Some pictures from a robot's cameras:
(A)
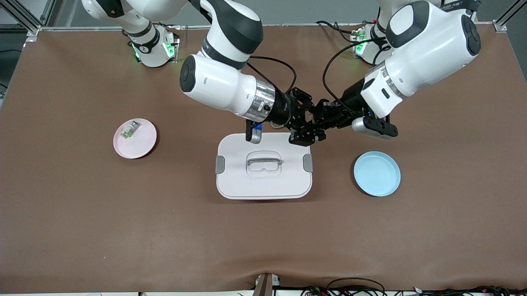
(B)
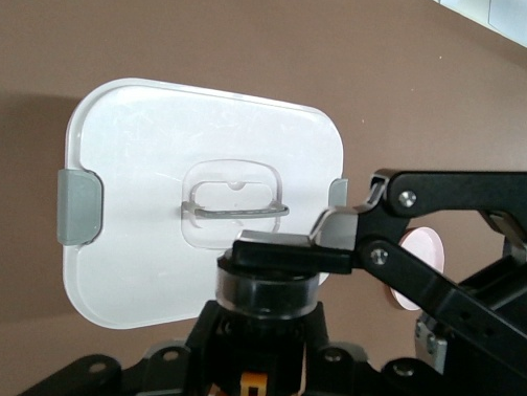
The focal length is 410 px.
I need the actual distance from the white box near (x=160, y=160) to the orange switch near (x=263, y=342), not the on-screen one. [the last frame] 294 millimetres
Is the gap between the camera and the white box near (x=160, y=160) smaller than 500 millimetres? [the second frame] yes
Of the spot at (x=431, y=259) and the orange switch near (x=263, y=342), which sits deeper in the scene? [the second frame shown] the spot at (x=431, y=259)
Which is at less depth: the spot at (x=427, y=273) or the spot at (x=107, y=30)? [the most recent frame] the spot at (x=427, y=273)
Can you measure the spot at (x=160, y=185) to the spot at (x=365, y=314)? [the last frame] 570 millimetres
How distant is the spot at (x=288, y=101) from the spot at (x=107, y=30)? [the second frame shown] 283 millimetres
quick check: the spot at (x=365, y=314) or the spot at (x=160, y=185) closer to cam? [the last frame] the spot at (x=160, y=185)
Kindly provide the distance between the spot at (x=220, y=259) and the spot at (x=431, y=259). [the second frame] 841 millimetres
